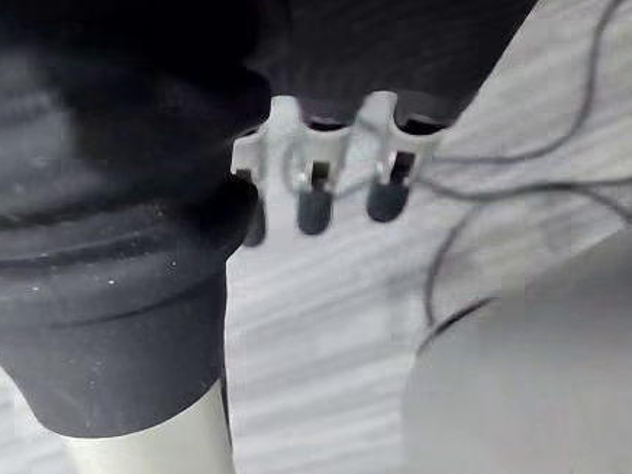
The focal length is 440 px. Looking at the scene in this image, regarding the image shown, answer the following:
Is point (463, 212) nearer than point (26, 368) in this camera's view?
No

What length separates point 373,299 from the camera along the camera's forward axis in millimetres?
559

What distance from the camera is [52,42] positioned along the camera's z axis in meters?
0.047

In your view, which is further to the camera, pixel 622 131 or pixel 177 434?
pixel 622 131

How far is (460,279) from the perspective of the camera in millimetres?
534

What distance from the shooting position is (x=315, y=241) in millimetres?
597

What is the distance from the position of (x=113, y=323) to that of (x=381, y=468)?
53.9cm

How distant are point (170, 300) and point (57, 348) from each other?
0.056ft

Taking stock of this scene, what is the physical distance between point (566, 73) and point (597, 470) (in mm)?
514

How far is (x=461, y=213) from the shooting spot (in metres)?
0.549

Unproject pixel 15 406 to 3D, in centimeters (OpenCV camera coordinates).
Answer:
(-52.4, 29.4, 70.3)

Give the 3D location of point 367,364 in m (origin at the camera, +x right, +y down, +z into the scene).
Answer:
(0.065, 0.160, 0.544)

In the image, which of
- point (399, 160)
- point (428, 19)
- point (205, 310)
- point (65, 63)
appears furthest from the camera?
point (399, 160)

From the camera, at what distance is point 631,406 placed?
153 mm

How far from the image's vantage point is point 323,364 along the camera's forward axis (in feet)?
1.835

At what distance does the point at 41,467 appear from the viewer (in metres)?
0.663

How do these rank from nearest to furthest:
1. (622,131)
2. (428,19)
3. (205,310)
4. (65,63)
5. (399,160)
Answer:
(65,63) → (205,310) → (428,19) → (399,160) → (622,131)

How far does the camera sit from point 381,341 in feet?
1.788

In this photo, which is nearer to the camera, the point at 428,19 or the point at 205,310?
the point at 205,310

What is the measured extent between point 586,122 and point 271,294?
0.417 meters

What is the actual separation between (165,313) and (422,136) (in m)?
0.119

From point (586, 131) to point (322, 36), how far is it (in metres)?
0.536

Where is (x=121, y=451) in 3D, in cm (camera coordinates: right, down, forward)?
(-3.1, 3.4, 6.4)
